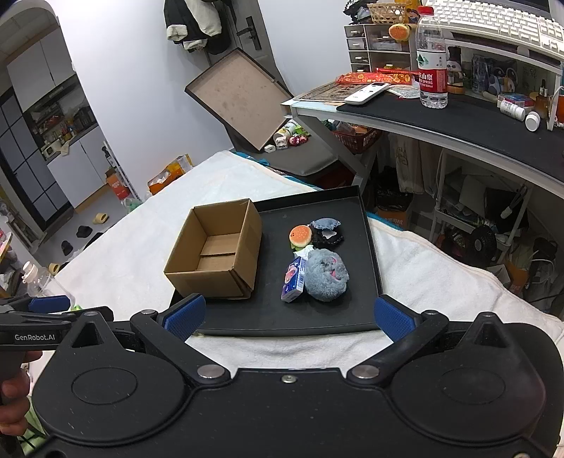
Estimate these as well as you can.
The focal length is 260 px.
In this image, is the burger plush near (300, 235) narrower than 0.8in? Nope
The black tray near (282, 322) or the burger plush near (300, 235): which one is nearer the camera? The black tray, by the look of it.
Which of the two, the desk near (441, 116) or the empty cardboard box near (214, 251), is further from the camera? I'd go with the empty cardboard box.
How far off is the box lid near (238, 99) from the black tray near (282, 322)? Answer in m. My estimate is 0.921m.
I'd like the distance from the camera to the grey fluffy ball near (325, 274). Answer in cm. Maybe 42.7cm.
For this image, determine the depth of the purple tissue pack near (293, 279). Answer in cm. Depth: 45.1cm.
